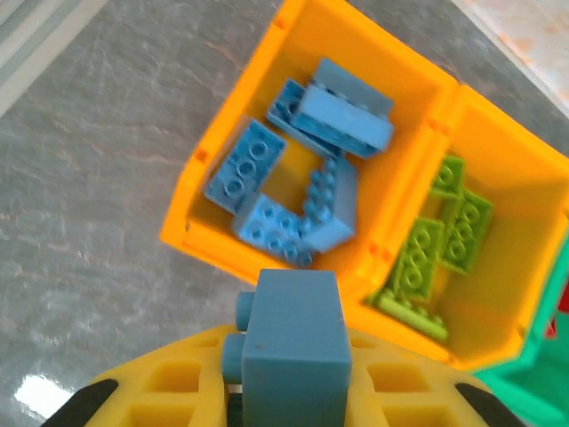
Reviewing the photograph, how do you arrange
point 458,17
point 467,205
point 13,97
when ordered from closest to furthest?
point 13,97, point 467,205, point 458,17

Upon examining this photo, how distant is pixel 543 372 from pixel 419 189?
0.799 ft

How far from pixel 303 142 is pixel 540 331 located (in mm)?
209

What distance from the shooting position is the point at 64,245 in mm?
244

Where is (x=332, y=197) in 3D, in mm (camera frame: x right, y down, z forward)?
(35, -11, 230)

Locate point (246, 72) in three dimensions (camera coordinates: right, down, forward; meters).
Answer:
(-0.019, -0.079, 0.194)

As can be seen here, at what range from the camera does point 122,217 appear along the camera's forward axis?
25.2cm

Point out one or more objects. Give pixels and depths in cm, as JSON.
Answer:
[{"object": "light blue lego", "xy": [293, 342], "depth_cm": 6.8}]

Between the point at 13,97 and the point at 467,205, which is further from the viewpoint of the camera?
the point at 467,205

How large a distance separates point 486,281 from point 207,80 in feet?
0.868

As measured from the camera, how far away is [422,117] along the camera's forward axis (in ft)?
0.736

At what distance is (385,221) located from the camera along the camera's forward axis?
0.210 metres

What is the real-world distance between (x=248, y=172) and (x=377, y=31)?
0.396ft

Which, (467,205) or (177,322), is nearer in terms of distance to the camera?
(177,322)

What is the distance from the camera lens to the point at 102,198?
0.819ft

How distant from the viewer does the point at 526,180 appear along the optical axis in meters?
0.263

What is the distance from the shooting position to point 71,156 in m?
0.245

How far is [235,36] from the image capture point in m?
0.271
